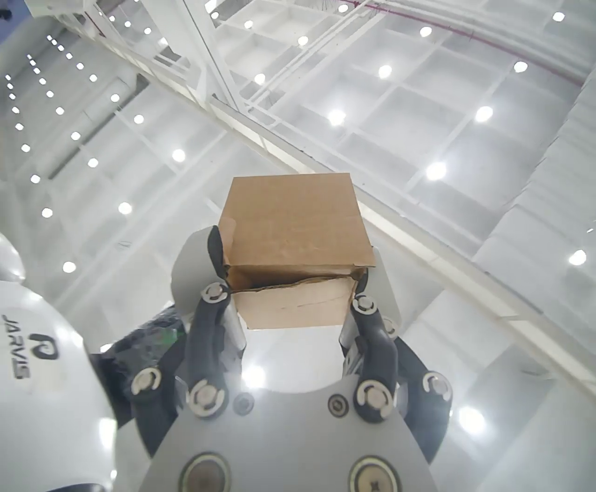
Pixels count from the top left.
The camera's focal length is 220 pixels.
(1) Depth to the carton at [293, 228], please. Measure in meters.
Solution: 0.118 m
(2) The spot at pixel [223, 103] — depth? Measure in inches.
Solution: 244.7 in
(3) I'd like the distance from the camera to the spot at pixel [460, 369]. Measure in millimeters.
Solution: 4084 mm
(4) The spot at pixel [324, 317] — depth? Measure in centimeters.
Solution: 13.2 cm
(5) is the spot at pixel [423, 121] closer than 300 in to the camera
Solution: yes
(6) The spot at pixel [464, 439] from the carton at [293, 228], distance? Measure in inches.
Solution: 204.2 in
